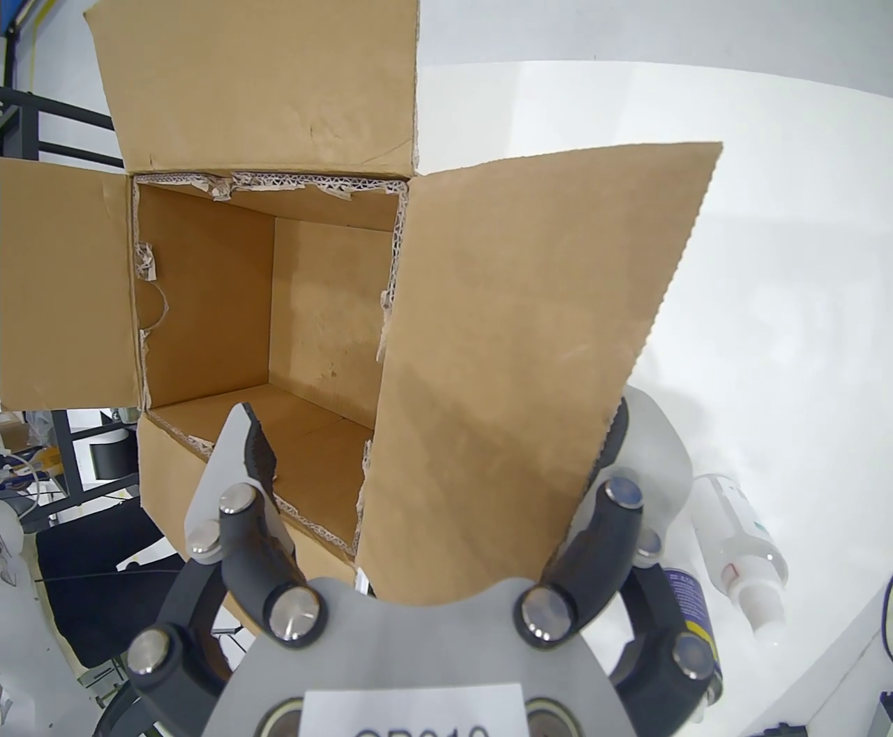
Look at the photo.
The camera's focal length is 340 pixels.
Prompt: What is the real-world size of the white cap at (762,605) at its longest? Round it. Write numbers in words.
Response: three centimetres

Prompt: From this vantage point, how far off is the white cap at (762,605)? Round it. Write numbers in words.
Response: fifteen centimetres

